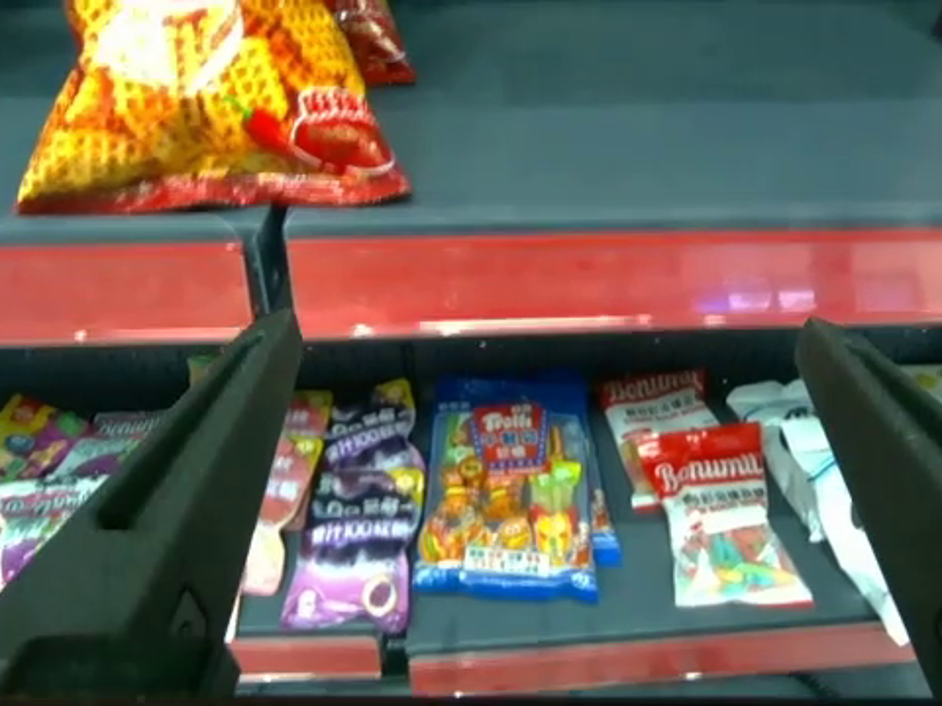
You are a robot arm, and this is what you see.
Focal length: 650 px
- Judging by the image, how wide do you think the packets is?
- Roughly 13.4 cm
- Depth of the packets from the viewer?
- Roughly 52.6 cm
